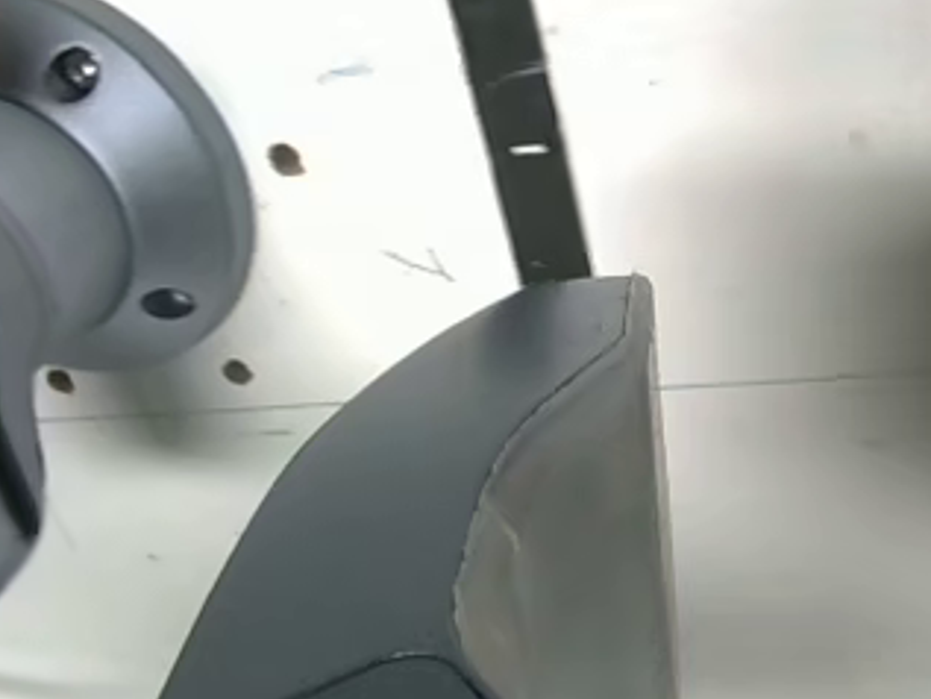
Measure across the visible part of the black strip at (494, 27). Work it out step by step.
True size ≈ 1.9 cm
Opposite edges: (458, 37), (535, 18)
Size in pixels = √((535 − 458)² + (37 − 18)²) = 79 px
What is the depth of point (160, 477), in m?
0.351
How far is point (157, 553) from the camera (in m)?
0.369
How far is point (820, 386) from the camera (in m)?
0.297
